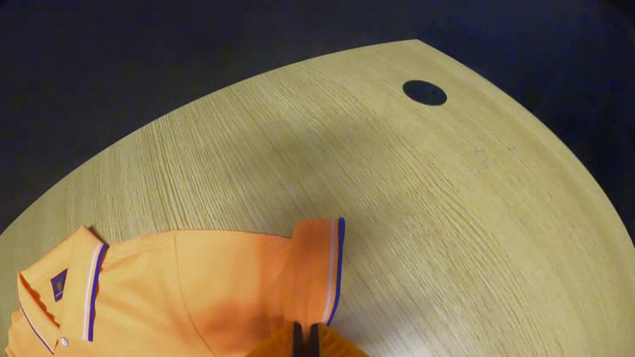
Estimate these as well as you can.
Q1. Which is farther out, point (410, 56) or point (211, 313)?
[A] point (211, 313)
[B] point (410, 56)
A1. B

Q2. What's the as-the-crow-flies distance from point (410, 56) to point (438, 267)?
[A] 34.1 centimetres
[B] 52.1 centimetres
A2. A

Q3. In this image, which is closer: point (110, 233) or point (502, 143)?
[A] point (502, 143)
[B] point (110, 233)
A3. B

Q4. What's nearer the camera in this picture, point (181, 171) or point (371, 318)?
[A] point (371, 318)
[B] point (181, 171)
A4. A

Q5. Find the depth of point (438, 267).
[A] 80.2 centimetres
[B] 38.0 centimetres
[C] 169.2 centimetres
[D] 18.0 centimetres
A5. D

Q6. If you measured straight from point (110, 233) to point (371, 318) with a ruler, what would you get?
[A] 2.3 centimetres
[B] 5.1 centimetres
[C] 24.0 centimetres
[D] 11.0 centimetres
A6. C

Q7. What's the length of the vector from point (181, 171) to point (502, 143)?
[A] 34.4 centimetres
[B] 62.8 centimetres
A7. A

